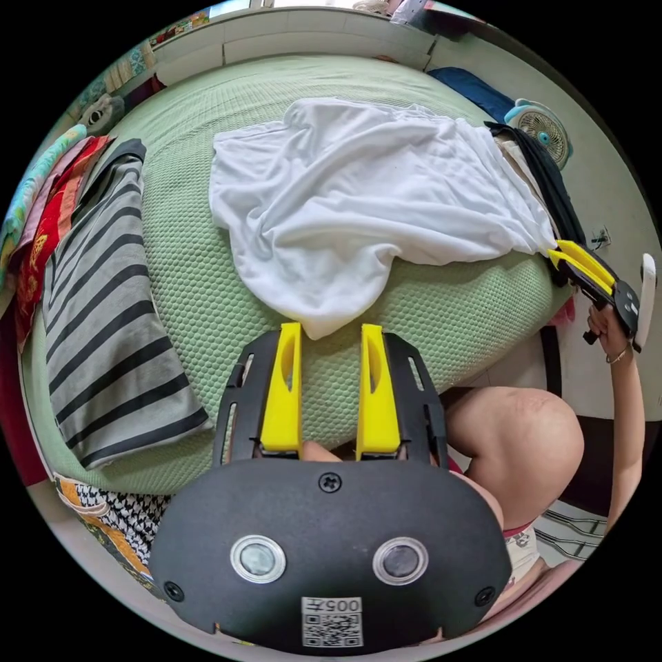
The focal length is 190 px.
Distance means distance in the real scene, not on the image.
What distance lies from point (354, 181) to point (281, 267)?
15.4cm

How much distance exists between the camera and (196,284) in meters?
0.173

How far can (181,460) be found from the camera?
165 millimetres

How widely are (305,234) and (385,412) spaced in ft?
0.623

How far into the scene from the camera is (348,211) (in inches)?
7.84

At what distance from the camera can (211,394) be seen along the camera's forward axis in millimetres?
176

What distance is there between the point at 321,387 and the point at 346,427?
53 millimetres

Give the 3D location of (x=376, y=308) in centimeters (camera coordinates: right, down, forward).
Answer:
(4.6, -2.8, 19.9)

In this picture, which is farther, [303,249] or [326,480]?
[303,249]

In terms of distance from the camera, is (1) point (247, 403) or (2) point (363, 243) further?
(2) point (363, 243)

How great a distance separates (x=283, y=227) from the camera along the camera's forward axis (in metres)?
0.187

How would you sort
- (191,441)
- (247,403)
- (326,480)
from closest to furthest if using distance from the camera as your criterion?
(326,480) → (247,403) → (191,441)

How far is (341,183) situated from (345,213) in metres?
0.054

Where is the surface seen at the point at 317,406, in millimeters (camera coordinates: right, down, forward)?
(-16, 72, 188)

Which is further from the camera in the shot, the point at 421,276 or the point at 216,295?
the point at 421,276

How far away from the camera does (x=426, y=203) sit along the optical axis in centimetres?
21.3

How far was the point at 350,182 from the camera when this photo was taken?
0.671ft

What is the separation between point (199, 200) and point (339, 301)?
21.9 cm

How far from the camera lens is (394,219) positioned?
0.199 m

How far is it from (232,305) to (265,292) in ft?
0.128

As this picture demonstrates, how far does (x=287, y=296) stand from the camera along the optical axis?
182 mm

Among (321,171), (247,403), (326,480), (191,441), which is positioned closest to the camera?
(326,480)

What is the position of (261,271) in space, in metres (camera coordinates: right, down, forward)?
(-0.074, -0.065, 0.185)
